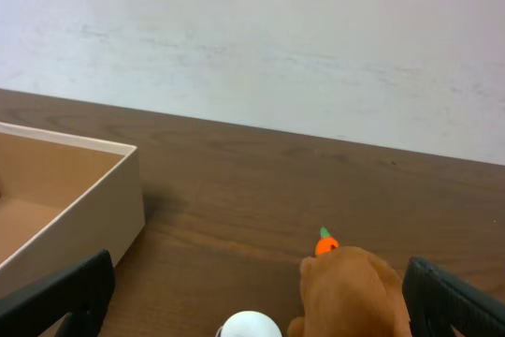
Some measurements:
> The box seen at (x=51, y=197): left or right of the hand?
left
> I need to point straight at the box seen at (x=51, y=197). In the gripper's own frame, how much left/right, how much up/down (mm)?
left by 233 mm / down by 101 mm
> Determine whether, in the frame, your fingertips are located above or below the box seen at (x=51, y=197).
below
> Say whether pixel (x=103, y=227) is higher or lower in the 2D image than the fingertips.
higher
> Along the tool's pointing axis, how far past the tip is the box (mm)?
roughly 223 mm
